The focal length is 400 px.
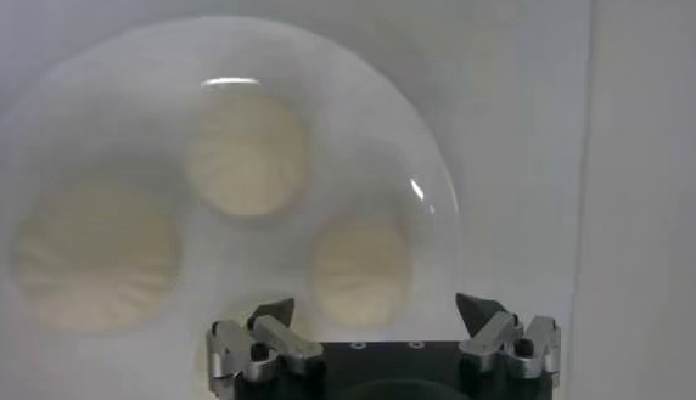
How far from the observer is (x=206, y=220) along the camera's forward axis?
0.265 metres

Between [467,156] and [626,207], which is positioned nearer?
[467,156]

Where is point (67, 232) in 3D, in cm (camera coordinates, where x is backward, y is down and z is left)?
(-23.2, 1.9, 16.1)

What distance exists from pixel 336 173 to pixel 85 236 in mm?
162

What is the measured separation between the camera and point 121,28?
0.834ft

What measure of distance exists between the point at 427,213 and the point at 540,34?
0.704ft

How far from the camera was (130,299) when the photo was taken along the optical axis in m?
0.247

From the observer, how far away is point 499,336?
162 millimetres

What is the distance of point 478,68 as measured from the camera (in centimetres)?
34.9

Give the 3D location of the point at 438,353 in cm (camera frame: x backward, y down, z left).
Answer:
(-15.7, 6.1, -3.6)

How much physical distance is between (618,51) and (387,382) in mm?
420

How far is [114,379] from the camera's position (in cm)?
24.2

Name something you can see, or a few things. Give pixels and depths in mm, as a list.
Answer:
- plate [428, 164]: 303 mm

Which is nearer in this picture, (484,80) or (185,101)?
(185,101)

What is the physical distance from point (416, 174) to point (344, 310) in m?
0.116

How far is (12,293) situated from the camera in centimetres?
21.8

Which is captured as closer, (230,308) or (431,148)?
(230,308)

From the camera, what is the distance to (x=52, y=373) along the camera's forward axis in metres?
0.227
